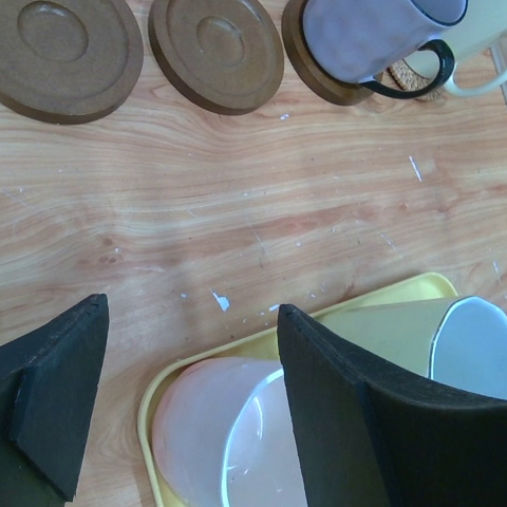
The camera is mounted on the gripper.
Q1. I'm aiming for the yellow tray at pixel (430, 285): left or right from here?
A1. Right

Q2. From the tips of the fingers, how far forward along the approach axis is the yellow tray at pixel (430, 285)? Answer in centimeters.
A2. Around 13.8 centimeters

